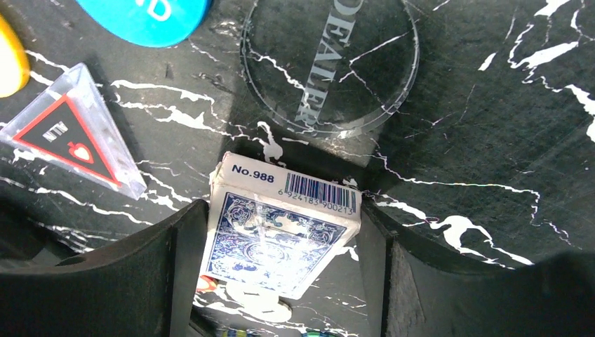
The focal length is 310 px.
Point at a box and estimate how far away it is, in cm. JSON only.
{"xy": [285, 215], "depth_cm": 13.1}
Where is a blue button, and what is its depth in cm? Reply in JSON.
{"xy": [151, 22], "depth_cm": 10.0}
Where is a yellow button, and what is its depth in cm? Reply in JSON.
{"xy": [19, 62], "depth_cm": 12.2}
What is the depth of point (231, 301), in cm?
25.5
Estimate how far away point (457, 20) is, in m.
0.091
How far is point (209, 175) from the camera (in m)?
0.154
